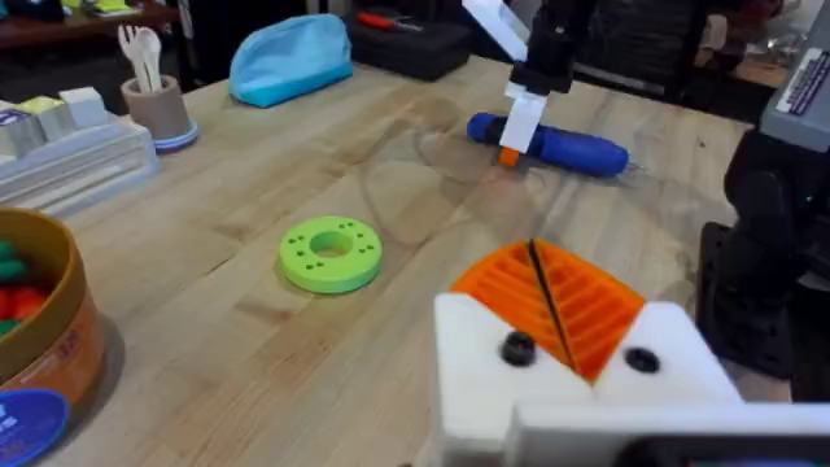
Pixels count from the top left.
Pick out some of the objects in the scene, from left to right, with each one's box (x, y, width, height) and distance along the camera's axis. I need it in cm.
- small white box: [14, 96, 61, 45], 44.3 cm
- small white box: [60, 87, 49, 41], 46.4 cm
- white plastic fork: [117, 25, 35, 68], 53.3 cm
- brown cup: [122, 75, 69, 65], 53.1 cm
- white plastic spoon: [136, 27, 26, 65], 53.7 cm
- blue round coaster: [153, 119, 45, 31], 54.4 cm
- green plastic ring: [278, 217, 105, 76], 42.6 cm
- black case: [344, 13, 125, 69], 77.8 cm
- blue electric screwdriver: [467, 113, 162, 65], 56.8 cm

